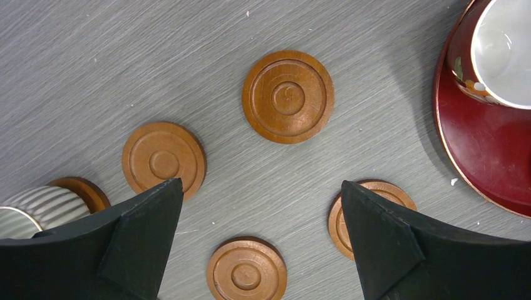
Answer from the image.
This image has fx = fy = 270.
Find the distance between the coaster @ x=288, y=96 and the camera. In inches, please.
12.7 in.
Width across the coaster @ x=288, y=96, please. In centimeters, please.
10.7 cm.
